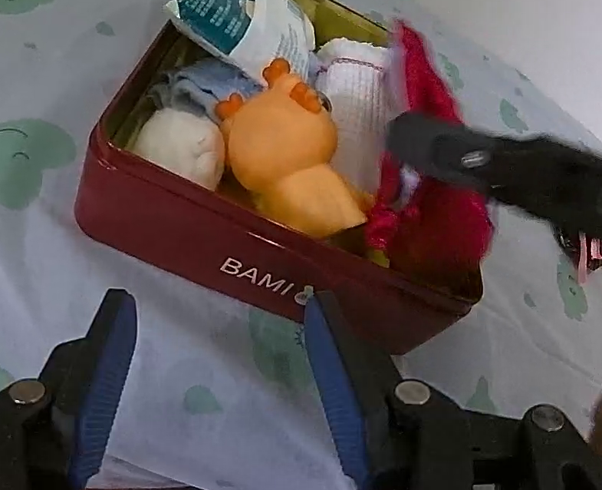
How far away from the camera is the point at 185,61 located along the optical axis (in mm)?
238

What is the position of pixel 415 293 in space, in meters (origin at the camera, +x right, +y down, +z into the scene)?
(0.047, 0.020, 0.188)

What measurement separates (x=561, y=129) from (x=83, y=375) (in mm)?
649

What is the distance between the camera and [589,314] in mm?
355

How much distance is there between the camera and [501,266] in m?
0.321

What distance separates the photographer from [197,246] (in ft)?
0.568

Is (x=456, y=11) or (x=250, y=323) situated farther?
(x=456, y=11)

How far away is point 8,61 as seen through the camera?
20.4 centimetres

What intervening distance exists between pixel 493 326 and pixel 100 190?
0.243 metres

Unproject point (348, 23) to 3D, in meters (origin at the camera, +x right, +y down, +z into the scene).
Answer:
(0.041, -0.167, 0.333)

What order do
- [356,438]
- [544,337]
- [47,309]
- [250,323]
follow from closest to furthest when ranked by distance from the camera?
[356,438]
[47,309]
[250,323]
[544,337]

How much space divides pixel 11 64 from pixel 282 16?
0.523 ft

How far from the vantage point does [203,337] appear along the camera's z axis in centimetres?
17.9

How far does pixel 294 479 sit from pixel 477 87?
46.9cm

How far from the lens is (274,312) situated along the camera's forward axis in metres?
0.203

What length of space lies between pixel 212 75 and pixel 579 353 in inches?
13.21

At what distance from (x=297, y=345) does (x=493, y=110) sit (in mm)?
401

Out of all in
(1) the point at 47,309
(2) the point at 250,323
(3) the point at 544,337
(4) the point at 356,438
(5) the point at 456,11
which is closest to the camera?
(4) the point at 356,438

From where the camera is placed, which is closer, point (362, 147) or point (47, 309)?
point (47, 309)

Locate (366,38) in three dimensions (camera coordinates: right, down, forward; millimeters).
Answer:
(55, -157, 338)

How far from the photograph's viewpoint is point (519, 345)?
286 mm

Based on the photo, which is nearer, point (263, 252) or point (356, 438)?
point (356, 438)

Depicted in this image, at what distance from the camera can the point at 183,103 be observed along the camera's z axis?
0.705 ft
